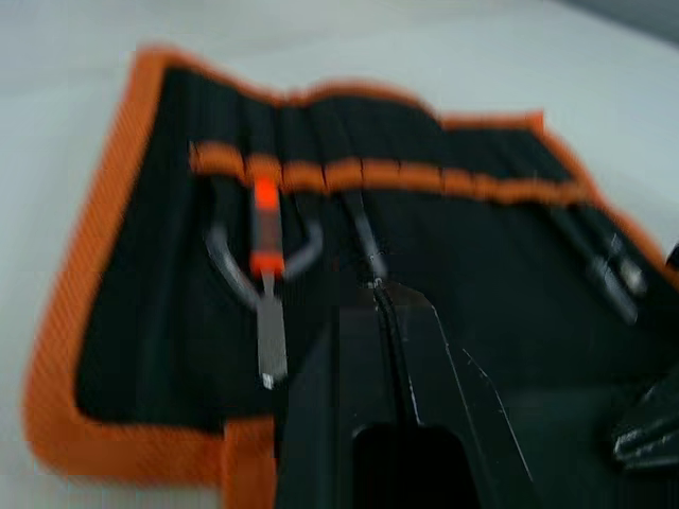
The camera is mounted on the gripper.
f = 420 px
the spot at pixel (479,401)/the spot at pixel (263,173) closer to camera ... the spot at pixel (479,401)
range to the spot at pixel (472,197) ... 18 centimeters
range to the spot at pixel (359,102) ... 22 centimeters
the spot at pixel (187,223) depth value ... 14 centimeters
